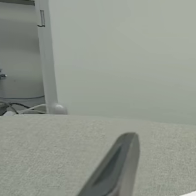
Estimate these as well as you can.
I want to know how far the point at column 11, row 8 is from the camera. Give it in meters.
2.707
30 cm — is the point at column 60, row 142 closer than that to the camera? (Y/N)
N
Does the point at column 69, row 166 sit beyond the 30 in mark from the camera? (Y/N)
N
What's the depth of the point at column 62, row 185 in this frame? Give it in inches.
12.9
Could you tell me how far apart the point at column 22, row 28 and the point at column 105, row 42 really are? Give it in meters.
1.662
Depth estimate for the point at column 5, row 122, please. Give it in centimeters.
47.9
